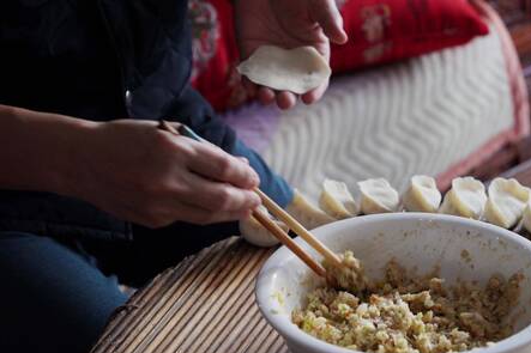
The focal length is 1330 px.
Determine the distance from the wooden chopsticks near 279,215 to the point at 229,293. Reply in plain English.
Close to 0.12 m.
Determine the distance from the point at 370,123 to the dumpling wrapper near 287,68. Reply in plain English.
Close to 0.61 m.
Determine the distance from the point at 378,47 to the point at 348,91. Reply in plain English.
Close to 0.08 m.
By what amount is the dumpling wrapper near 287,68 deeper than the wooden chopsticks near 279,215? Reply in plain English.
The dumpling wrapper near 287,68 sits 0.25 m further back.
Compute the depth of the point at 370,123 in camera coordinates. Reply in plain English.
Estimated at 2.00 m.
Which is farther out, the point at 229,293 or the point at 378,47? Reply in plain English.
That's the point at 378,47.
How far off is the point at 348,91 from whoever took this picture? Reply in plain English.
Estimated at 1.99 m.
